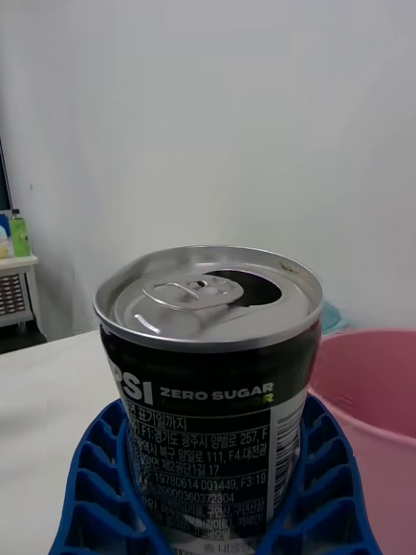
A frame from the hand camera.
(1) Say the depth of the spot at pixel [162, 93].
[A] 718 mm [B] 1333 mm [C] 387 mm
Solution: [A]
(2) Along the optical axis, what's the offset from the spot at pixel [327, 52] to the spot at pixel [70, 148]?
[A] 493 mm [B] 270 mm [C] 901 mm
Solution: [C]
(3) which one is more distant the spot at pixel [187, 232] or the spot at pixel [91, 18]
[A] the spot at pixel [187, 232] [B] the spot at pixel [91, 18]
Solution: [B]
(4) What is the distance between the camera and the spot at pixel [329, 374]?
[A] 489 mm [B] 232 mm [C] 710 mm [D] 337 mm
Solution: [D]
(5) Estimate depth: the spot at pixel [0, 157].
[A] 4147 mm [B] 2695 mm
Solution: [B]
